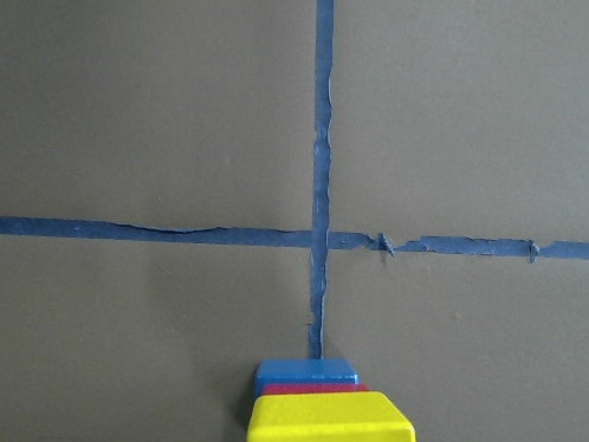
Input: Kindly provide the distance between the point at [552, 272] and the point at [498, 69].
1. 4.9 in
2. 8.5 in
Output: 1. 4.9 in
Input: i need the depth for the point at [498, 69]
1. 6.5 in
2. 9.1 in
3. 12.9 in
Output: 3. 12.9 in
Input: How far away does the point at [336, 338] sit from the point where this was shot?
1. 12.1 in
2. 5.4 in
3. 8.1 in
Output: 1. 12.1 in
Input: Report the depth value at the point at [489, 125].
1. 22.1 in
2. 12.7 in
Output: 2. 12.7 in
Input: Camera-to-point at [552, 272] range?
1. 12.4 in
2. 20.4 in
Output: 1. 12.4 in
Input: So how far away from us is the point at [434, 227] in this picture?
1. 4.0 in
2. 7.1 in
3. 12.4 in
Output: 3. 12.4 in
Input: Under 20 in from the camera, the point at [256, 47]?
1. No
2. Yes
Output: 2. Yes
